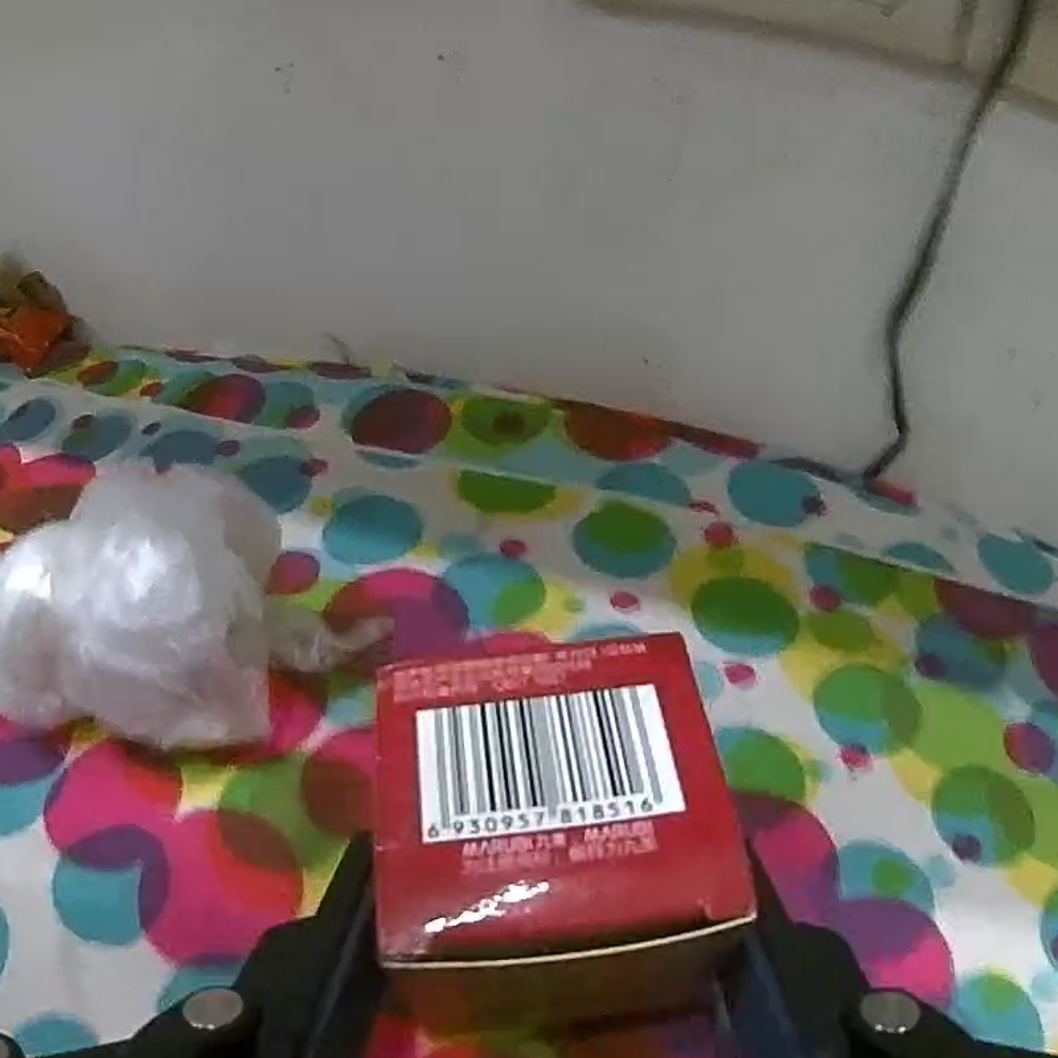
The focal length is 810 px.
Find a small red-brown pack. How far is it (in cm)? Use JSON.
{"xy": [560, 853], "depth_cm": 8.7}
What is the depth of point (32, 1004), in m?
0.111
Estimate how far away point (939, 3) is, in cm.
11.5
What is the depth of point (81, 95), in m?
0.190
